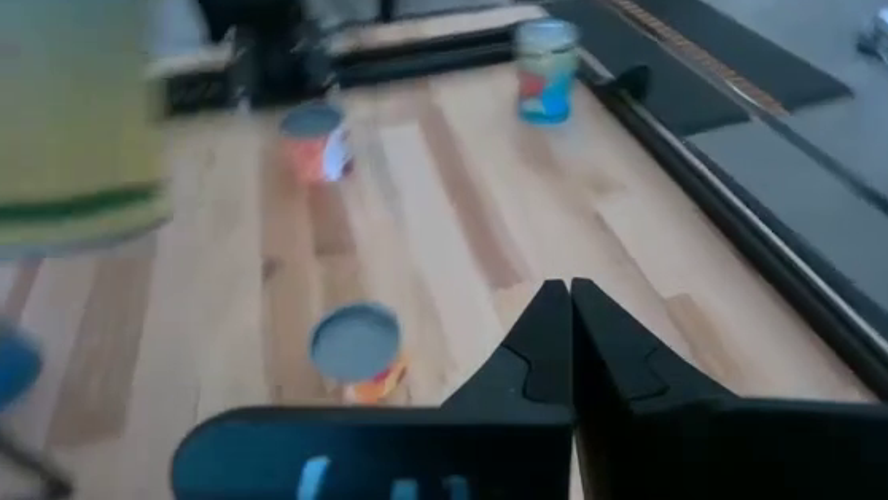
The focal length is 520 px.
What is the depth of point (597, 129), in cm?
60.6
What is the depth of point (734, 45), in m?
2.843
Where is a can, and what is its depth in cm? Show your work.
Pixel: (548, 35)
Edges: (547, 18), (547, 123)
Size in the image = 123 - 18 = 105 px
Real size ≈ 11.7 cm
Depth = focal length * real size / size in the image = 520 * 11.7 / 105 = 57.9 cm
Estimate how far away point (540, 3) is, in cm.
318.9
